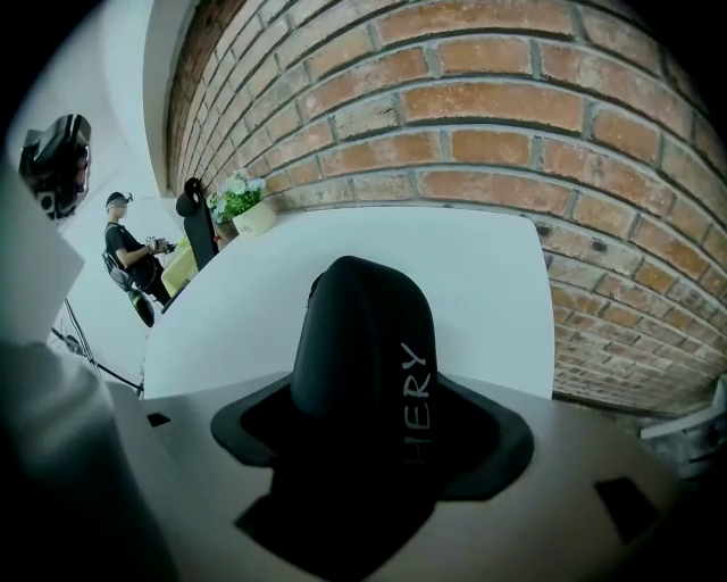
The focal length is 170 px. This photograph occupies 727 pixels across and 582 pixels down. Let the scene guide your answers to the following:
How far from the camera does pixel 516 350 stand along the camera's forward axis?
0.355ft

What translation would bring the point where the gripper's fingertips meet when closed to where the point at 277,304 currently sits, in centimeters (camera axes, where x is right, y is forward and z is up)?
(-11.3, 12.1, 3.4)

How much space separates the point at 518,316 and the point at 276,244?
16.88 inches

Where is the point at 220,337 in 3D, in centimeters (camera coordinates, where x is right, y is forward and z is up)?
(-22.5, 22.2, -7.4)

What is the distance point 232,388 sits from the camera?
0.524 feet

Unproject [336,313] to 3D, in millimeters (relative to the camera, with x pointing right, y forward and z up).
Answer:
(-14, 91, -12)

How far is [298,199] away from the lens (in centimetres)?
41.9

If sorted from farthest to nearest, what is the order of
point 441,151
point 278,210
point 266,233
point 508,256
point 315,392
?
point 278,210 > point 266,233 > point 441,151 > point 508,256 > point 315,392

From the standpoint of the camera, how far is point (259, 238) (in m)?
0.432

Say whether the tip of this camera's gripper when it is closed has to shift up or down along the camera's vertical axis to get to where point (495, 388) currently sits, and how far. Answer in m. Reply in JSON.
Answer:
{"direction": "down", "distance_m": 0.026}

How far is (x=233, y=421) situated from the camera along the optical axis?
5.3 cm

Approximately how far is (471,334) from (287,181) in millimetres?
502

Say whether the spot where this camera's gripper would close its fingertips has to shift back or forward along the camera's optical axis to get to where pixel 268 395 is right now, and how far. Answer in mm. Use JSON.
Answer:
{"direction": "back", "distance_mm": 29}

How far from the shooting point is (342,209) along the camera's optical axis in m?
0.367

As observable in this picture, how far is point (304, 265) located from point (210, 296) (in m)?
0.268

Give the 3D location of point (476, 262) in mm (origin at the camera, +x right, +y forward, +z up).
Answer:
(129, 174, 32)

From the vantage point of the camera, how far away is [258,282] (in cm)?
28.1

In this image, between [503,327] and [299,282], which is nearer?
[503,327]

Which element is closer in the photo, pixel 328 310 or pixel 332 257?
pixel 328 310

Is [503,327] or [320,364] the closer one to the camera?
[320,364]

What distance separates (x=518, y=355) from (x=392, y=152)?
12.08 inches

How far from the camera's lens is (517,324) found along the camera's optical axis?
120 mm

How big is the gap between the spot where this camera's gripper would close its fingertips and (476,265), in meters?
0.169

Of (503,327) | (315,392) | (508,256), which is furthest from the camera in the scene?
(508,256)

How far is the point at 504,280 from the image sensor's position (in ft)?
0.488

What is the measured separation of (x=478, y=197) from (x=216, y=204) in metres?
0.595

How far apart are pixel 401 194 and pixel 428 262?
16.0 centimetres
